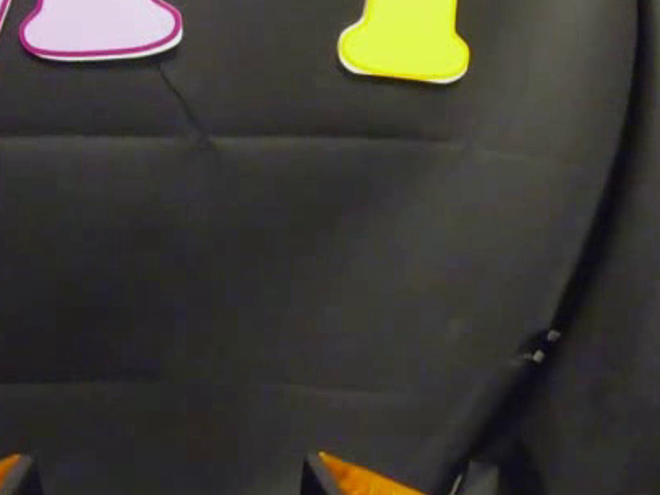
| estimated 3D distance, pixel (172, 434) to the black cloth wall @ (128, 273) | 282 mm. |
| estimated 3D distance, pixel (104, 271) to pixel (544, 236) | 558 mm. |
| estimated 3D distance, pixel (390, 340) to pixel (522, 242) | 229 mm. |
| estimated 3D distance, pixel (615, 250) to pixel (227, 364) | 557 mm. |
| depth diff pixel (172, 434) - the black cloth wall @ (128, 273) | 112 mm. |
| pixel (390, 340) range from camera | 679 mm. |
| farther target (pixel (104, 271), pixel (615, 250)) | Pixel (615, 250). |
